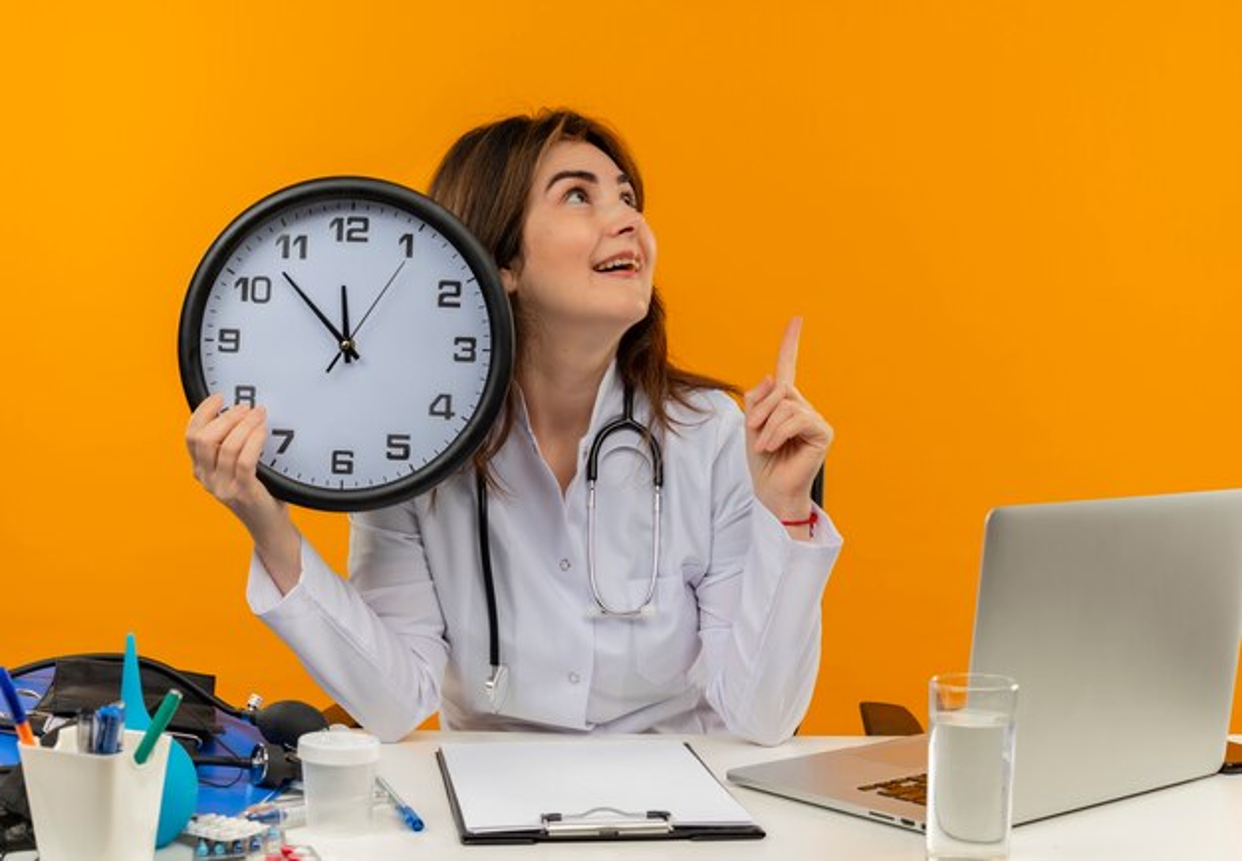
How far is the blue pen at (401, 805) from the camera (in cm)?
166.8
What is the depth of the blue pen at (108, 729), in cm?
138.1
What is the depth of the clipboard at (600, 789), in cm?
173.0
